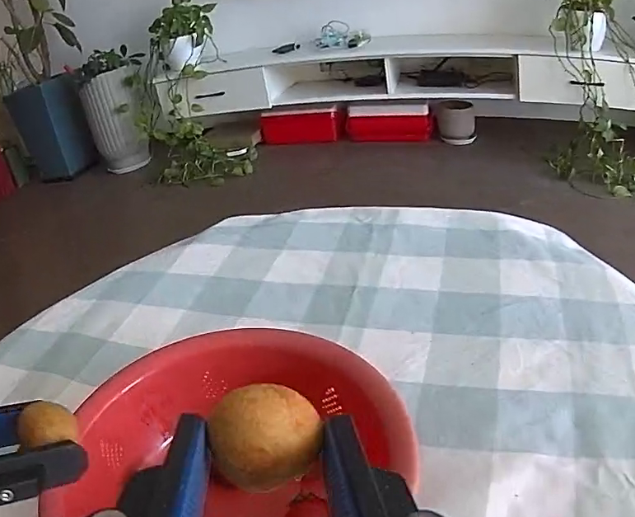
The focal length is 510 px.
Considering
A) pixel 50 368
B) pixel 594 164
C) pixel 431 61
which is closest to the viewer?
pixel 50 368

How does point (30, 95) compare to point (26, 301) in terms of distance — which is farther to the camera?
point (30, 95)

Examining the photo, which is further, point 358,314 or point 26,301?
point 26,301

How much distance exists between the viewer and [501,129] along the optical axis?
212.0 centimetres

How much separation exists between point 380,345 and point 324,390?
0.315 ft

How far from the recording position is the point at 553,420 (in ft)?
0.949

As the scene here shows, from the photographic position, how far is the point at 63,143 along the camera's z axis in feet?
7.540

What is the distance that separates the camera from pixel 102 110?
2110 millimetres

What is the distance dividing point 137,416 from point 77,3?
2.642 metres

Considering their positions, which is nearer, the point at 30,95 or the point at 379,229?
the point at 379,229

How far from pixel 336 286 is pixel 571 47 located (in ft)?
5.347

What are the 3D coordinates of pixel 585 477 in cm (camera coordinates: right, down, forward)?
(16.3, 12.4, 24.9)

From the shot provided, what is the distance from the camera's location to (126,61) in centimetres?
211.1

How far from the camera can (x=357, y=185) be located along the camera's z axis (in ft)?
5.867

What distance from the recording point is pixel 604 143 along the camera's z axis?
1.616 meters

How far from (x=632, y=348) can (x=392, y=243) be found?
249 mm

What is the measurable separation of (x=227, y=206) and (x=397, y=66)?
94.7 cm

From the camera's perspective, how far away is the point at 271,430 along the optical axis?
0.105m

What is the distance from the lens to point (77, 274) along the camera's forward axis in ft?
5.145

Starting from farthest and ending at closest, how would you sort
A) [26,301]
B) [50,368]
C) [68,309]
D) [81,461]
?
[26,301]
[68,309]
[50,368]
[81,461]

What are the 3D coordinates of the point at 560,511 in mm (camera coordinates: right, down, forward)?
(140, 136, 234)

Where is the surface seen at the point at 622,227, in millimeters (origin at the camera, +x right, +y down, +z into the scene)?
(958, -116, 1377)

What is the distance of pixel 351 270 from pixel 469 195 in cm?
128.5
